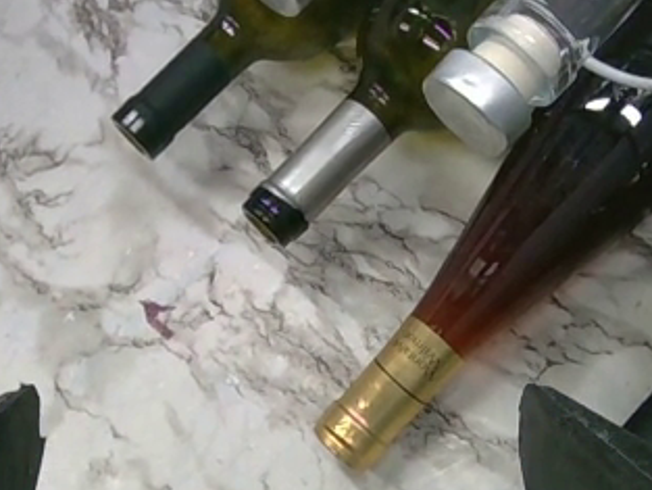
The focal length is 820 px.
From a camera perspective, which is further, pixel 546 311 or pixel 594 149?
pixel 546 311

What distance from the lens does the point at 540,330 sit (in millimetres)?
355

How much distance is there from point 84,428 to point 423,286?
0.178 meters

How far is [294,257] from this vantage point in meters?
0.404

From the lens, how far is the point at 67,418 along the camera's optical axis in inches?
15.56

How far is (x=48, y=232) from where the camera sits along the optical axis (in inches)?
17.83

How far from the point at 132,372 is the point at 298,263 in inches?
3.86

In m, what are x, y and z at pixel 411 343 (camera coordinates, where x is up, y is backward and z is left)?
(-0.039, -0.324, -0.034)

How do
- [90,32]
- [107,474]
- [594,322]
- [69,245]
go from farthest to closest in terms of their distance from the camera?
[90,32]
[69,245]
[107,474]
[594,322]

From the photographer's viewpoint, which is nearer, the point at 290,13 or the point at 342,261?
the point at 290,13

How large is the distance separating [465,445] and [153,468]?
143 millimetres

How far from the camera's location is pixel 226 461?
1.191 feet

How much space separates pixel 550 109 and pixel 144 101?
0.621 feet

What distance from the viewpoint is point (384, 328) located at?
374mm

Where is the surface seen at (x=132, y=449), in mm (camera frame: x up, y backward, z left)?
(-96, -378, 91)

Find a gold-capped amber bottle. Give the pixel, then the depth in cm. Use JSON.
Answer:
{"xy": [521, 224], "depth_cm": 32.7}

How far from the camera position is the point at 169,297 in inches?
16.24

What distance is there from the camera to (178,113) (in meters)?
0.402
